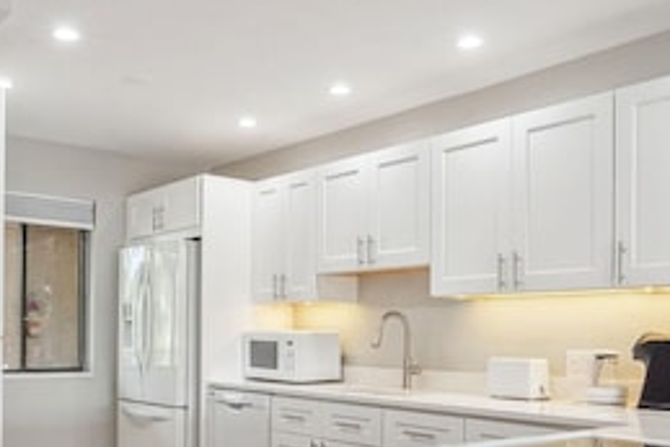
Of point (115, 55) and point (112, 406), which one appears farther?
point (112, 406)

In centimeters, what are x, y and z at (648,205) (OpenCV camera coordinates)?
(116, -5, 319)

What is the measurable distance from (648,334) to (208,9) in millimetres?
2183

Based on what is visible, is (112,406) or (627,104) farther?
(112,406)

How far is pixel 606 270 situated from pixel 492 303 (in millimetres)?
872

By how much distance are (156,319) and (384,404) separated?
189cm

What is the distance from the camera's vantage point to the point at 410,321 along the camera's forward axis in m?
4.47

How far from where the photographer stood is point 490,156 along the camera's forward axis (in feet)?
12.4

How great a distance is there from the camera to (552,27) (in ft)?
11.4

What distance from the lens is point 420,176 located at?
409cm

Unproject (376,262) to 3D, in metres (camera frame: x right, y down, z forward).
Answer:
(0.21, 0.22, 4.27)

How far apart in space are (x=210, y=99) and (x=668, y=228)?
2.36 metres

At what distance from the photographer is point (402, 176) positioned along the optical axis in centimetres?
419

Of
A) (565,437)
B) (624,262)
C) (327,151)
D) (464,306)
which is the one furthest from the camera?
(327,151)

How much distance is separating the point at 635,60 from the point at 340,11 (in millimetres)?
1270

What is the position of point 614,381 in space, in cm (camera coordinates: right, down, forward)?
(119, 69, 352)

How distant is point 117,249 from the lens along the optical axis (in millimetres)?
5489

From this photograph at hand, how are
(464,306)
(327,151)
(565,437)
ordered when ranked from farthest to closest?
1. (327,151)
2. (464,306)
3. (565,437)

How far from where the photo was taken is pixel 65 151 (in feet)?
17.5

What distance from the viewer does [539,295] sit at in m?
3.82

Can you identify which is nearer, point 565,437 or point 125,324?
point 565,437

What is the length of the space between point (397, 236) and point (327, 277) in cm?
67

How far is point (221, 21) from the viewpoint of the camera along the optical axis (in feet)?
11.1
